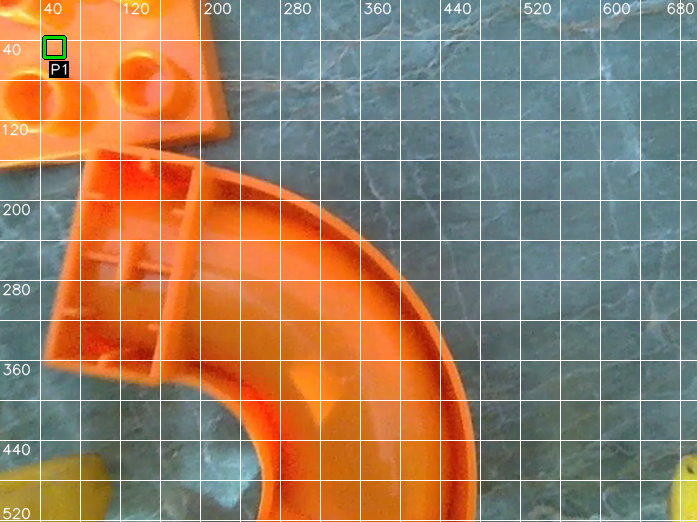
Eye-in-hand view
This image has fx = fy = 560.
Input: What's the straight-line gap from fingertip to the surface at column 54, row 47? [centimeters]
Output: 8.6
